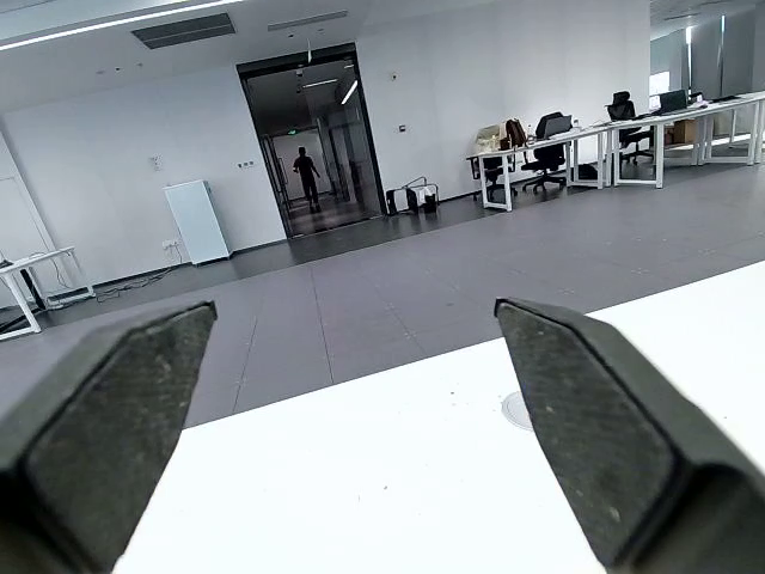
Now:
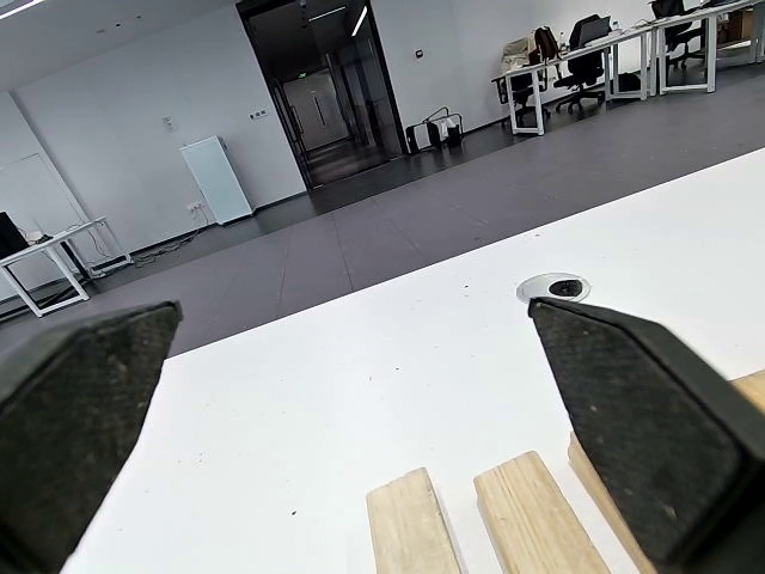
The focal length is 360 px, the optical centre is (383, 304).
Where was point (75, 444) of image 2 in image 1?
on the gripper
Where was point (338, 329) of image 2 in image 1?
[327, 426]
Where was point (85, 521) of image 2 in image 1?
on the gripper
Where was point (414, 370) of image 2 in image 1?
[406, 488]
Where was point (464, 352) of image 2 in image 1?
[454, 471]
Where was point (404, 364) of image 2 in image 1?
[396, 479]
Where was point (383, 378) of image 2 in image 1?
[374, 495]
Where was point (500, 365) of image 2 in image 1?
[490, 492]
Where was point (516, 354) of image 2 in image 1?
[505, 481]
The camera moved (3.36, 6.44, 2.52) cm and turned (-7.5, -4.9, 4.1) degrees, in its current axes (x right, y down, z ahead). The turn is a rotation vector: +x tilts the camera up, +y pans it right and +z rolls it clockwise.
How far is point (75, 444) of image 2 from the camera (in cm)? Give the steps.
In image 1: it moves with the camera, so can't triangulate
Depth by eye ≈ 6.1 cm
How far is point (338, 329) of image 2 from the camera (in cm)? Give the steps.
In image 1: (327, 426)
Lens distortion: small
Corrected for the turn = (327, 426) rotated by (7.5, 4.9, -4.1) degrees = (366, 377)
Disparity in y = 377 - 329 = 48 px
Pixels from centre = 377 - 304 = 73 px
Depth = (focal length * move down - pixels from centre * move ahead) / disparity = (360 * 6.44 - 73 * 2.52) / 48 = (2318.4 - 183.96) / 48 = 2134.44 / 48 = 44.5 cm
